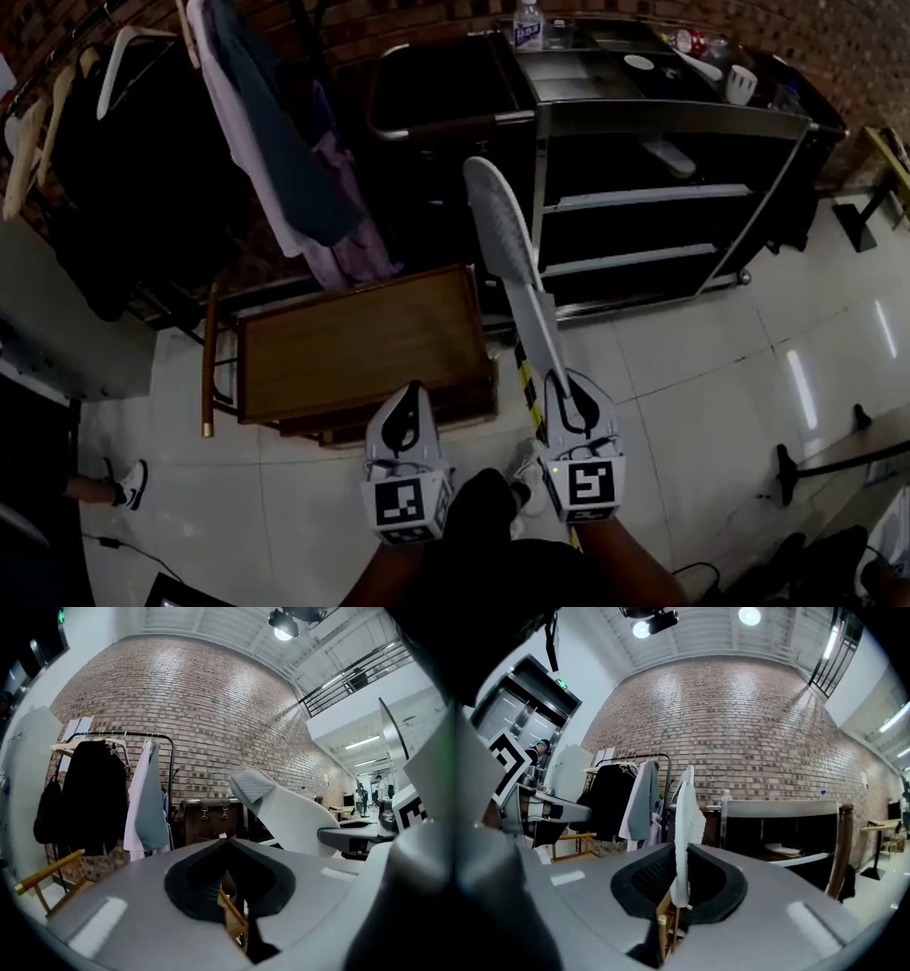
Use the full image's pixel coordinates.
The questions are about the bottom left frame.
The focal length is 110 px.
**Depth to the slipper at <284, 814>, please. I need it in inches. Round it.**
Close to 8 in.

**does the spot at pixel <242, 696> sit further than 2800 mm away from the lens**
no

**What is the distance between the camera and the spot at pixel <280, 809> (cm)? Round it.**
Estimated at 22 cm.

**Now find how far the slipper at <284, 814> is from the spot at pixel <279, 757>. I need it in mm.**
About 1532 mm.

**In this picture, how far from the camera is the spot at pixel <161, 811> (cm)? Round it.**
Maybe 42 cm.

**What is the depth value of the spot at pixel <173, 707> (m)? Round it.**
The camera is 0.94 m from the spot at pixel <173, 707>.

